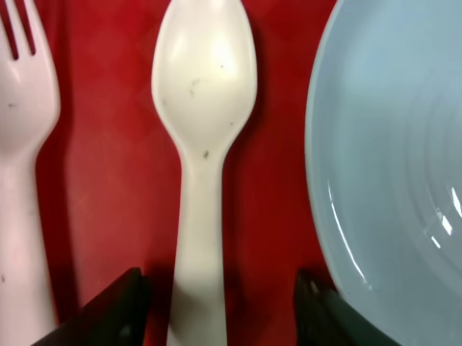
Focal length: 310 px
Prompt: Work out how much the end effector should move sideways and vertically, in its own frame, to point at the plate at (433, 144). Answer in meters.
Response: The gripper should go 0.077 m to the right and 0.033 m up.

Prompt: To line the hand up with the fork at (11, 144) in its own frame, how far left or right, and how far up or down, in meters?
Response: The alignment correction needed for the fork at (11, 144) in the tool frame is 0.064 m to the left and 0.038 m up.

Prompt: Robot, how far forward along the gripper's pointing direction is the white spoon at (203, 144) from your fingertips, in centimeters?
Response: Roughly 2.1 cm ahead of the tips.

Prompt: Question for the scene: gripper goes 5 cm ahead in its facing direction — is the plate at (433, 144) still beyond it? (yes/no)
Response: No.

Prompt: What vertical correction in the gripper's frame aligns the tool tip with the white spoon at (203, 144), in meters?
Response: You'd move 0.038 m up.

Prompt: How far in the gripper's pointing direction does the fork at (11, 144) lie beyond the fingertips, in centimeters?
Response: 1.9 cm more.

